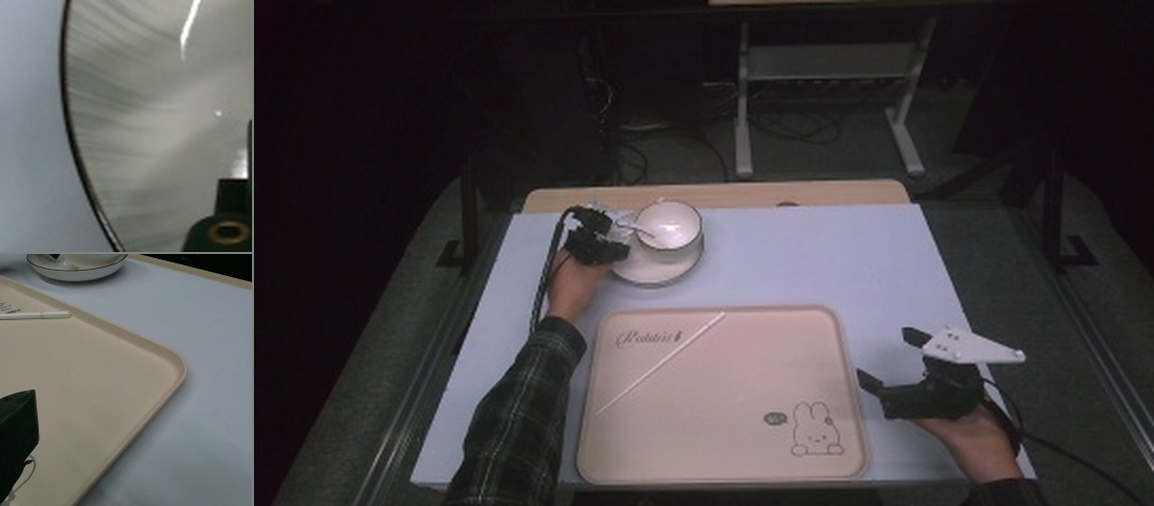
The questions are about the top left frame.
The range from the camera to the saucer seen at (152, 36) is 12.8 cm.
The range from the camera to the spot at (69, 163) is 13.8 cm.
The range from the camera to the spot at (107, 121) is 11.1 cm.
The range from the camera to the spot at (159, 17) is 13.1 cm.
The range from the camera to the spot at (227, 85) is 12.9 cm.
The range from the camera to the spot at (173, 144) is 12.1 cm.
